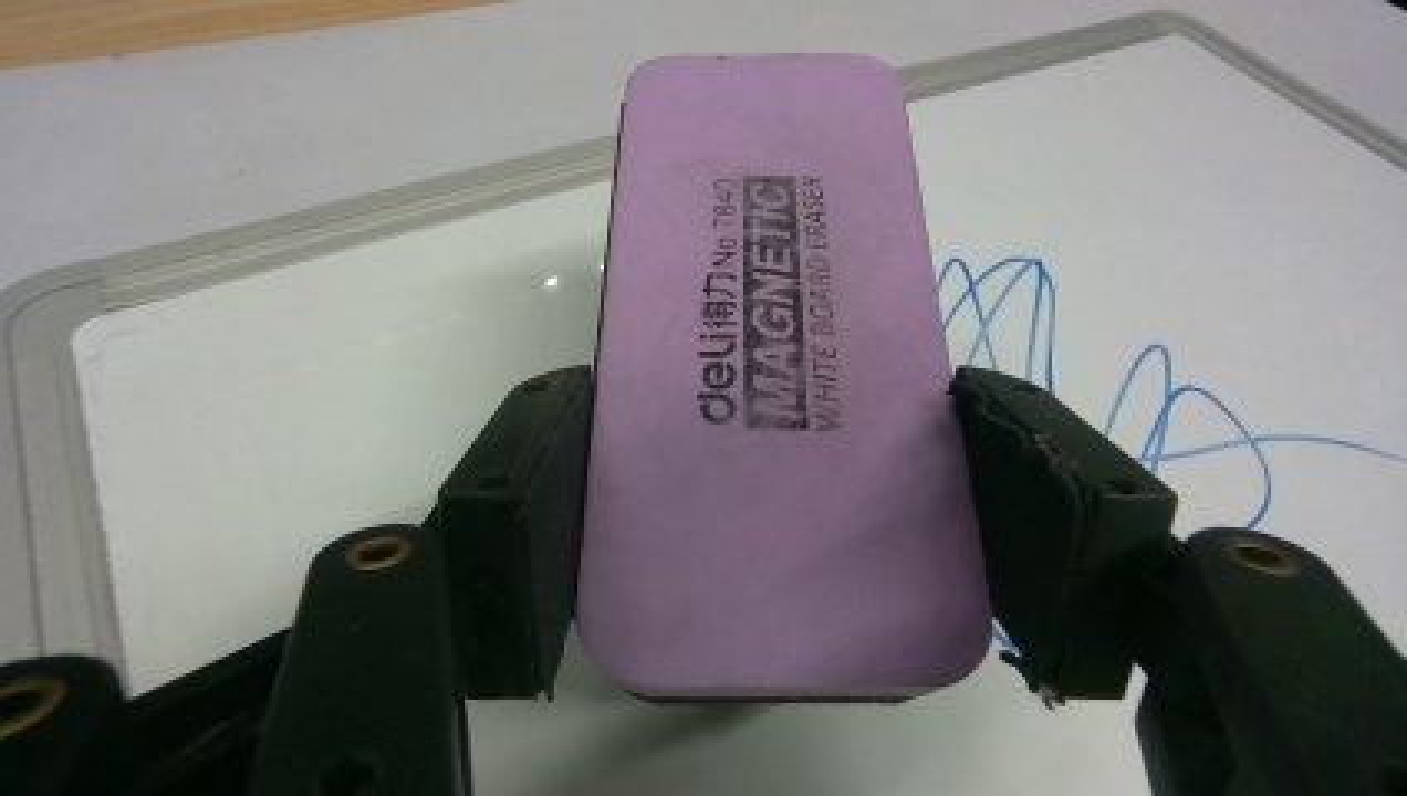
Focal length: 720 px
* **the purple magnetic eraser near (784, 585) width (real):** 4.4 centimetres.
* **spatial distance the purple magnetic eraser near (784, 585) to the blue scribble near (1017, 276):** 16.2 centimetres.
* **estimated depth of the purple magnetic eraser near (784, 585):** 8.1 centimetres.
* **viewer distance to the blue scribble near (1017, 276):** 20.9 centimetres.
